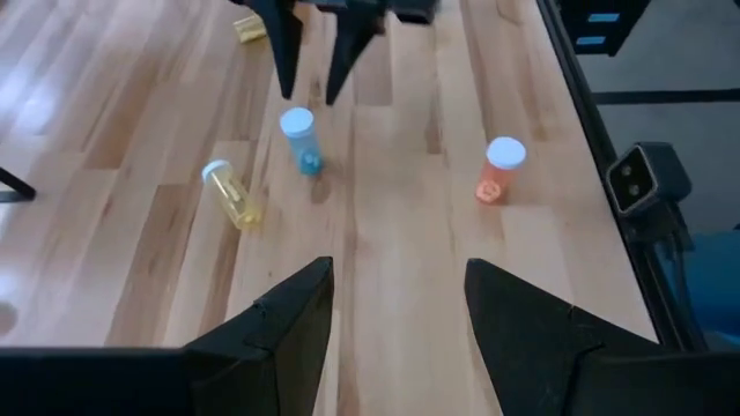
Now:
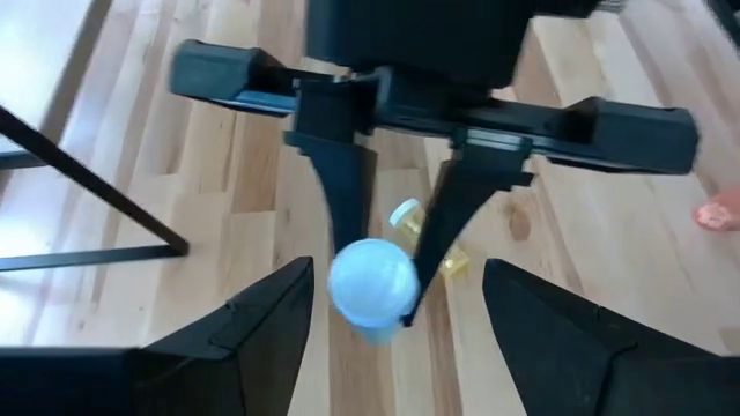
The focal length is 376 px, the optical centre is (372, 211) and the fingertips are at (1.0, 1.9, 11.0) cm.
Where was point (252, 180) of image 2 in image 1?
[109, 144]
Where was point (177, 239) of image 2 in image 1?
[25, 188]
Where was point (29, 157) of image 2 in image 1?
out of view
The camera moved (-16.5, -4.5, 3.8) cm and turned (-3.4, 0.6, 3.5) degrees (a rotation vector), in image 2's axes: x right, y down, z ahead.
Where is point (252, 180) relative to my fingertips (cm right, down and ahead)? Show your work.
Same point in image 1: (109, 144)
Lens distortion: small
Corrected for the turn = (109, 144) rotated by (3.4, -0.6, -3.5) degrees = (96, 137)
Disparity in x = 96 - 252 = -156 px
Pixels from centre = 96 - 372 = -276 px
Depth = (focal length · move right - pixels from centre · move ahead) / disparity = (376 · (-16.5) - (-276) · 3.8) / (-156) = (-6204 - (-1048.8)) / (-156) = -5155.2 / (-156) = 33.0 cm
Right of the camera = (x - centre x) · depth / focal length = (252 - 372) · 33.0 / 376 = -10.5 cm
Down from the camera = (y - centre y) · depth / focal length = (180 - 211) · 33.0 / 376 = -2.7 cm
From the fingertips = (right, down, depth) - fingertips = (-10.5, -2.7, 33.0) - (1.0, 1.9, 11.0) = (-11.5, -4.6, 22.0) cm
Would the fingertips close on that exact spot? no
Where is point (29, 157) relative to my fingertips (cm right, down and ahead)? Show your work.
Same point in image 1: out of view, so can't triangulate
Depth ≈ 17.2 cm
Right of the camera ≈ -15.9 cm
Down from the camera ≈ -2.5 cm
From the fingertips = (right, down, depth) - fingertips = (-15.9, -2.5, 17.2) - (1.0, 1.9, 11.0) = (-16.9, -4.4, 6.2) cm
Would the fingertips close on that exact spot? no
